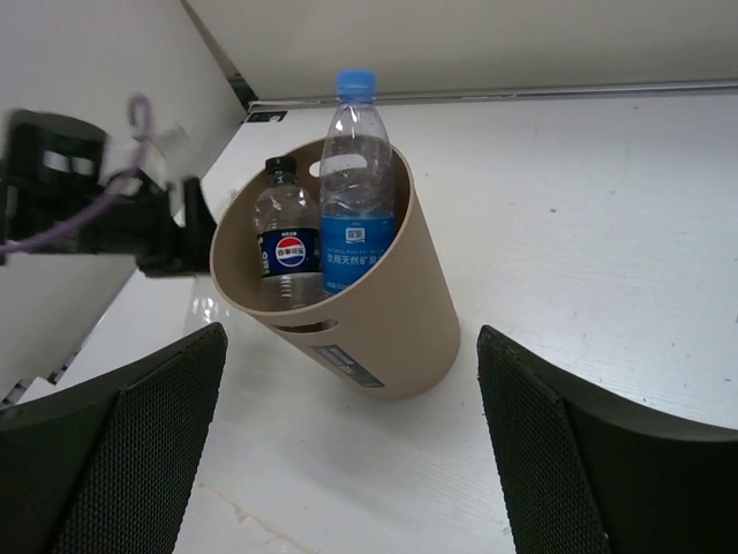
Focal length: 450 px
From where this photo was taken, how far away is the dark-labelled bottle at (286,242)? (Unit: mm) 401
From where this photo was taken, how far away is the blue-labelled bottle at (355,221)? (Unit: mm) 367
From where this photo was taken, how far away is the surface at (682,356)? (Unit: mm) 440
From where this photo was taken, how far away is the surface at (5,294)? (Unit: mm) 764
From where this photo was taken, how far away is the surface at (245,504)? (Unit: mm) 526
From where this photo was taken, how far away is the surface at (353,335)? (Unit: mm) 372
